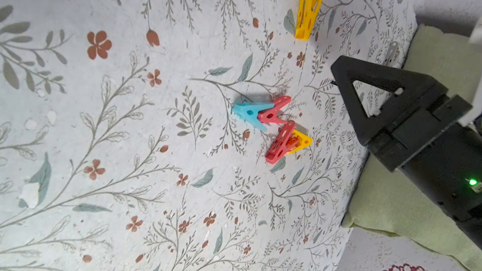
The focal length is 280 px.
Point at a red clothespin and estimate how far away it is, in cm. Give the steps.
Position in the image: (285, 142)
Opposite edges: (272, 164), (295, 125)
Apparent span = √((295 - 272)² + (164 - 125)²) = 45 px
Physical span ≈ 5.3 cm
Distance from the camera = focal length · physical span / apparent span = 280 · 5.3 / 45 = 33.0 cm
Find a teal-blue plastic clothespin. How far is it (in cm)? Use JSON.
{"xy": [246, 110], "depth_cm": 27.4}
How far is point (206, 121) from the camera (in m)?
0.258
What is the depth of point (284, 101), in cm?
31.2
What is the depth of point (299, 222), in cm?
46.5
